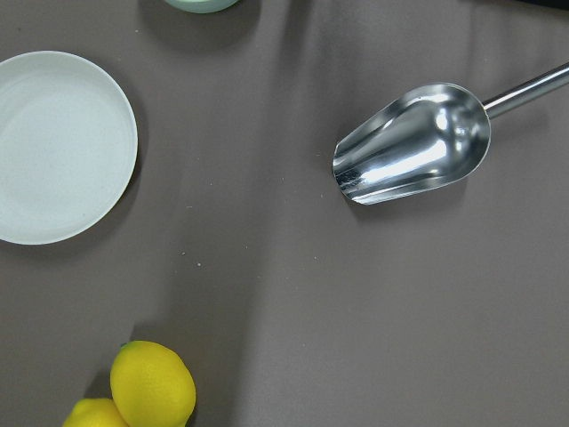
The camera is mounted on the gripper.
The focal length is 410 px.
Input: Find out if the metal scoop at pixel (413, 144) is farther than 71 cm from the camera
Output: no
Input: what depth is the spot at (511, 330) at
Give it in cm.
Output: I'd estimate 40.0 cm.
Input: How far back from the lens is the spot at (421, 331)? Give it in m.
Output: About 0.402 m.
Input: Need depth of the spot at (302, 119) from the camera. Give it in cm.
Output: Somewhere near 43.0 cm.
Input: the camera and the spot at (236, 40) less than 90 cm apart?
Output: yes
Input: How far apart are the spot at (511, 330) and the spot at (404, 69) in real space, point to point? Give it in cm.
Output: Best guess: 28.3 cm.
